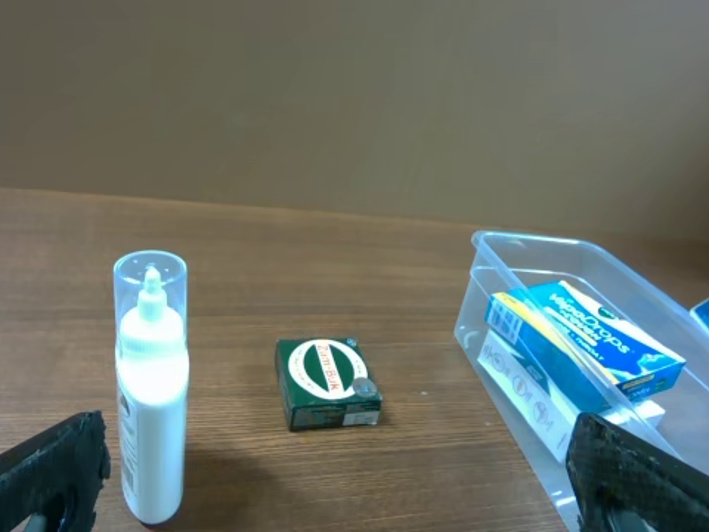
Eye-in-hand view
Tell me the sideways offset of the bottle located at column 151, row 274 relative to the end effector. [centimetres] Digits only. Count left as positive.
8.0
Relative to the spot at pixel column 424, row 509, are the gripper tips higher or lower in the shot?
higher
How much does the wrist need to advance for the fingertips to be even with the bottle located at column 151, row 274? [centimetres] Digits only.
10.8
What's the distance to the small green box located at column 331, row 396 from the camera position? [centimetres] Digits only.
31.4
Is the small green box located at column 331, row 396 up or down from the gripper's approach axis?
down
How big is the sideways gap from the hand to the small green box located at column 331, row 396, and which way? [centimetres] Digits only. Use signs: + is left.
0.7
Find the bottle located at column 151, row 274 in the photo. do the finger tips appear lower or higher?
lower
